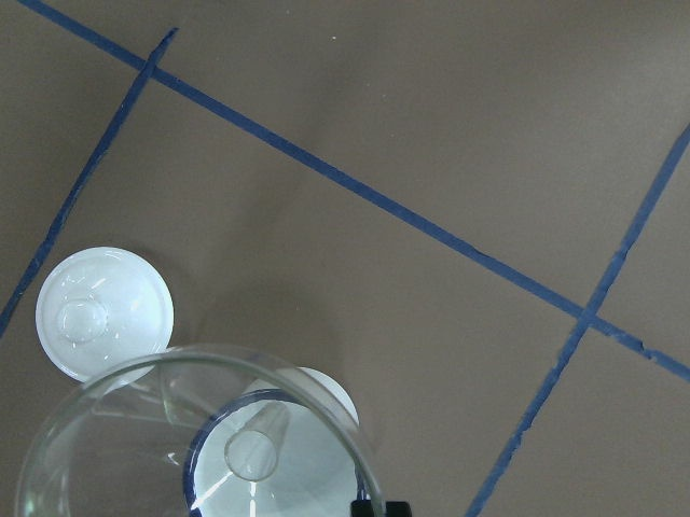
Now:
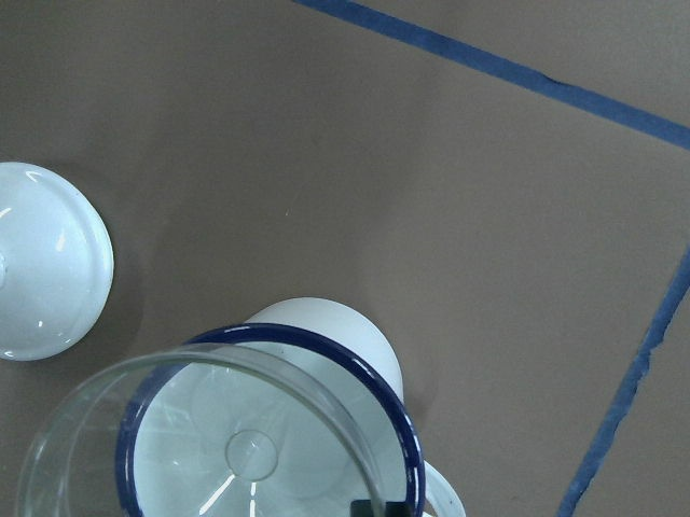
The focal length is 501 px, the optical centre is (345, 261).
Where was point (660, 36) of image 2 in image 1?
[545, 234]
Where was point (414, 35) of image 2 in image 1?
[396, 208]
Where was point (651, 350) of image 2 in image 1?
[523, 432]
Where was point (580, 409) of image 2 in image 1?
[473, 466]
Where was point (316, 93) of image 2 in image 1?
[328, 234]
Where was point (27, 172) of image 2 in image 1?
[125, 256]
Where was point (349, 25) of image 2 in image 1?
[356, 195]
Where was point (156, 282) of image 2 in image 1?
[200, 342]
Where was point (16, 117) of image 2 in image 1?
[121, 216]
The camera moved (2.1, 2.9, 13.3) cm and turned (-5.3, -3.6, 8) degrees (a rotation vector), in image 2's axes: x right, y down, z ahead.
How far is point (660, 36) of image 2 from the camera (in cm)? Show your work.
Match in image 1: (545, 234)
Lens distortion: small
Corrected for the turn = (545, 234) rotated by (5.3, 3.6, -8) degrees = (576, 155)
Disparity in y = 155 - 36 = 119 px
Pixels from centre = 155 - 261 = -106 px
Depth = (focal length * move down - pixels from centre * move ahead) / disparity = (501 * 2.9 - (-106) * 13.3) / 119 = (1452.9 - (-1409.8)) / 119 = 2862.7 / 119 = 24.1 cm
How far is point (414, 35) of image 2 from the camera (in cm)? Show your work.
Match in image 1: (396, 208)
Lens distortion: small
Corrected for the turn = (396, 208) rotated by (5.3, 3.6, -8) degrees = (418, 151)
Disparity in y = 151 - 35 = 116 px
Pixels from centre = 151 - 261 = -110 px
Depth = (focal length * move down - pixels from centre * move ahead) / disparity = (501 * 2.9 - (-110) * 13.3) / 116 = (1452.9 - (-1463)) / 116 = 2915.9 / 116 = 25.1 cm
